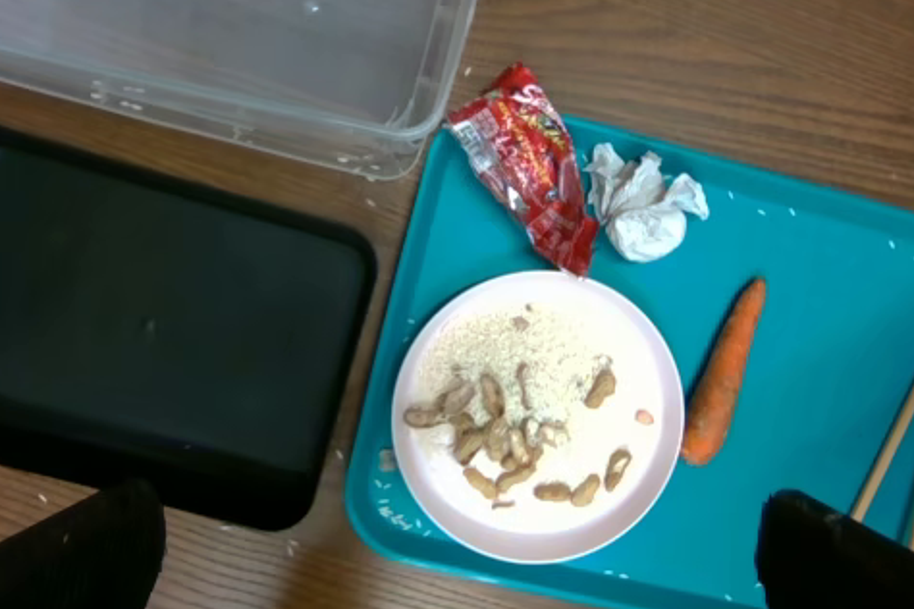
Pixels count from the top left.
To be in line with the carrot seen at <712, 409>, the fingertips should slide 15.9 cm to the right.
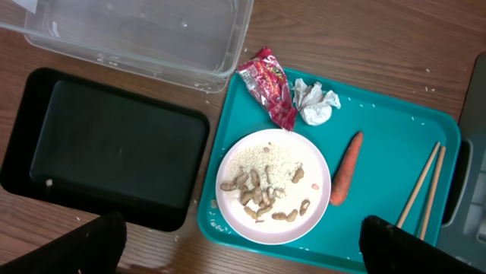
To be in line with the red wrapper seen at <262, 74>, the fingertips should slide 2.9 cm to the right.
